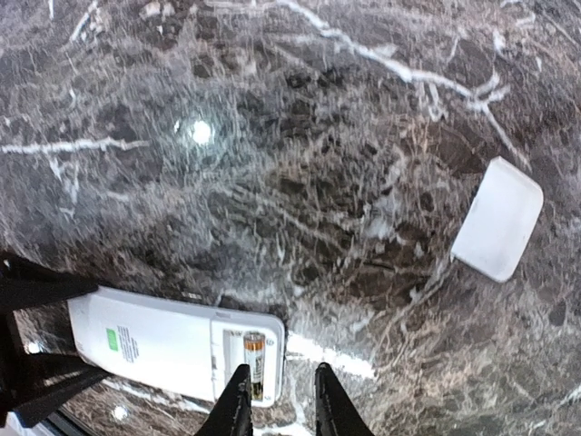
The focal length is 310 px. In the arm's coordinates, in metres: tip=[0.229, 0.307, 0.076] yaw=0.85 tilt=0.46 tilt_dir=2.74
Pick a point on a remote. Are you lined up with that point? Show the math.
Remote: pixel (163, 343)
Where the gripper would land: (302, 316)
Error right in the image: about -0.073 m
Error up in the image: about -0.017 m
Image right, in the arm's axes = (cos(yaw), sin(yaw)) = (cos(0.85), sin(0.85)) = (0.660, 0.751)
Image up, in the arm's axes = (-sin(yaw), cos(yaw)) = (-0.751, 0.660)
Move = error right * image right + error up * image up = -0.073 * (0.660, 0.751) + (-0.017) * (-0.751, 0.660) = (-0.035, -0.066) m
Target = tip + move = (0.229, 0.307) + (-0.035, -0.066) = (0.194, 0.241) m
Length of the move = sqrt((-0.035)^2 + (-0.066)^2) = 0.075 m
Lined up (within 0.02 m)? 0.075 >= 0.02, so no
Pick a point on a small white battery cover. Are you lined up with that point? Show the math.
Small white battery cover: pixel (497, 219)
Where the gripper would land: (302, 316)
Error right in the image: about 0.102 m
Error up in the image: about 0.050 m
Image right, in the arm's axes = (cos(yaw), sin(yaw)) = (cos(0.85), sin(0.85)) = (0.660, 0.751)
Image up, in the arm's axes = (-sin(yaw), cos(yaw)) = (-0.751, 0.660)
Move = error right * image right + error up * image up = 0.102 * (0.660, 0.751) + 0.050 * (-0.751, 0.660) = (0.030, 0.110) m
Target = tip + move = (0.229, 0.307) + (0.030, 0.110) = (0.259, 0.417) m
Length of the move = sqrt(0.030^2 + 0.110^2) = 0.114 m
Lined up (within 0.02 m)? 0.114 >= 0.02, so no
